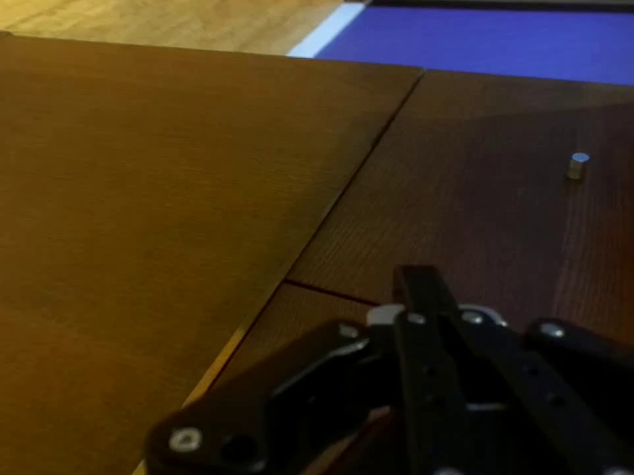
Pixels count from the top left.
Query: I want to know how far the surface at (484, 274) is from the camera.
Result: 30.6 centimetres.
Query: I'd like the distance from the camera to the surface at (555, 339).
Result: 11.4 centimetres.
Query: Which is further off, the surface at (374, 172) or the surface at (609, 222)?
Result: The surface at (374, 172).
